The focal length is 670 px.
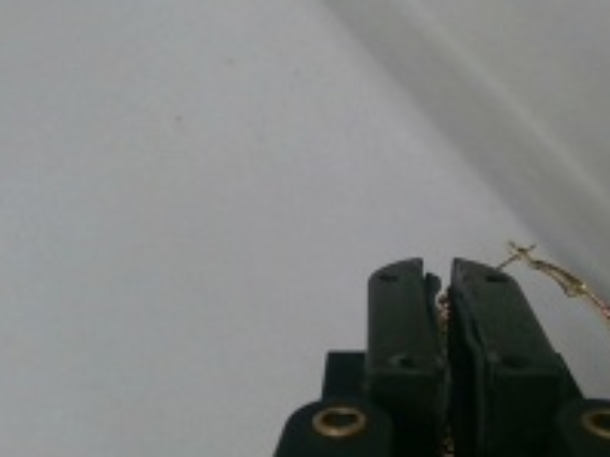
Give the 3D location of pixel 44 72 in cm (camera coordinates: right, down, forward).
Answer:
(-8.5, -5.1, 23.1)

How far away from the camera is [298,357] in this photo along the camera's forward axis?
16.1cm

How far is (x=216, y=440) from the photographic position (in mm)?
160

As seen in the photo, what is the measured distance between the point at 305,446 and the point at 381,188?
0.113m

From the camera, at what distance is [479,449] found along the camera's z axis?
72 millimetres

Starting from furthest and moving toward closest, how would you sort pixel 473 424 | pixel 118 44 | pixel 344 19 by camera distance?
pixel 118 44
pixel 344 19
pixel 473 424

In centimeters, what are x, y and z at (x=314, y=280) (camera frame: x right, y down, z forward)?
(0.3, 1.3, 16.7)

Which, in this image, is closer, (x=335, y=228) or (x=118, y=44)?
(x=335, y=228)

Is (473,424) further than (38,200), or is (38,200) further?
(38,200)

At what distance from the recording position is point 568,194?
15.3 cm

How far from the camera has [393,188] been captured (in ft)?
0.557

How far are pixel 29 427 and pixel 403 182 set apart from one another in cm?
11.7

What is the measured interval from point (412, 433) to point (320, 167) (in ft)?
0.378

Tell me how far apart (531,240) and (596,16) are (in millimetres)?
64

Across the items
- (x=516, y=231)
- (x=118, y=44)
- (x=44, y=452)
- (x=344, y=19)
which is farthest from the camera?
(x=118, y=44)

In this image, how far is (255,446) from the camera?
0.156m

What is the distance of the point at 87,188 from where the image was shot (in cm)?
20.5

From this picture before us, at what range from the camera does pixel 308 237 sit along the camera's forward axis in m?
0.173

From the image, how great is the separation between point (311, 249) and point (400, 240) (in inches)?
0.91

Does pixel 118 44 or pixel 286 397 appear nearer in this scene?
pixel 286 397

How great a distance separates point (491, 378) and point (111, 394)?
129 millimetres

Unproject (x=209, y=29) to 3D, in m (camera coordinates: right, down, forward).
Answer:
(-0.029, -0.062, 0.214)

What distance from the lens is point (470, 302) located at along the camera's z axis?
0.087 metres
